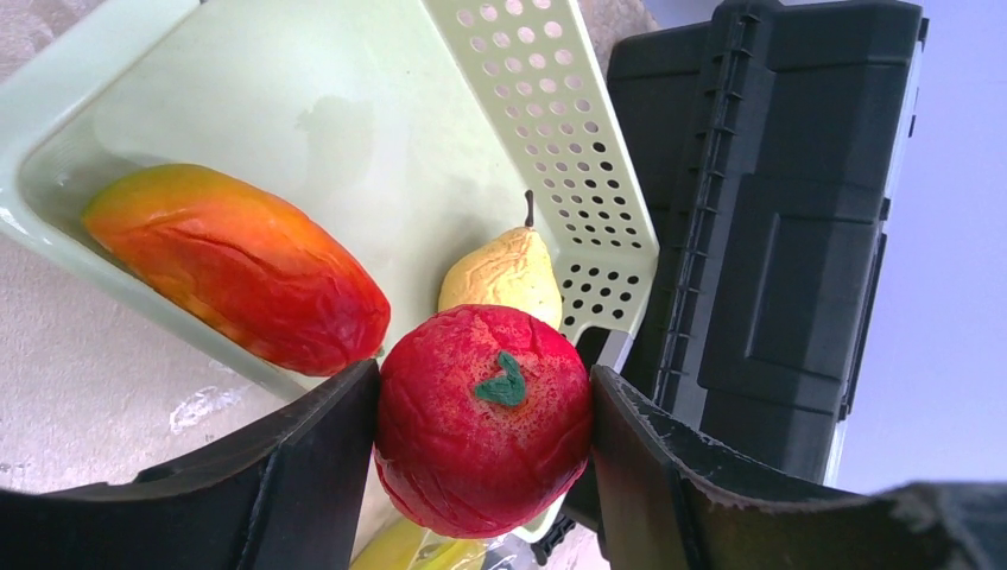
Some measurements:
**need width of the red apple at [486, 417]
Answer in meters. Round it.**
~0.05 meters

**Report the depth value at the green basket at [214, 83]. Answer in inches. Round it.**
~8 inches

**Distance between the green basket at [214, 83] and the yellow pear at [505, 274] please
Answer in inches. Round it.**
~6 inches

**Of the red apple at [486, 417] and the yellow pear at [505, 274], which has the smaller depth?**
The red apple

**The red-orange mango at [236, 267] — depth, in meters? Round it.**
~0.16 meters

